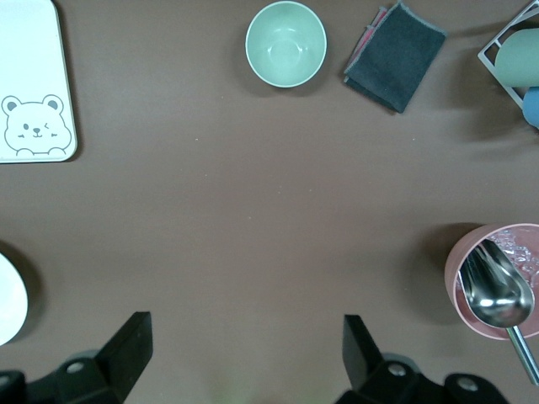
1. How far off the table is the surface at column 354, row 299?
Its height is 0 mm.
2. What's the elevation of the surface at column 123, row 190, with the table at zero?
It's 0 mm up.
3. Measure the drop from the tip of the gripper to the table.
I'd estimate 422 mm.
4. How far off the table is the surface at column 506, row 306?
It's 78 mm up.
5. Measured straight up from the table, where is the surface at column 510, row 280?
It's 68 mm up.
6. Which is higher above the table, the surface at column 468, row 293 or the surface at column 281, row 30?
The surface at column 468, row 293 is higher.
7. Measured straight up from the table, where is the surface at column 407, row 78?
Its height is 17 mm.
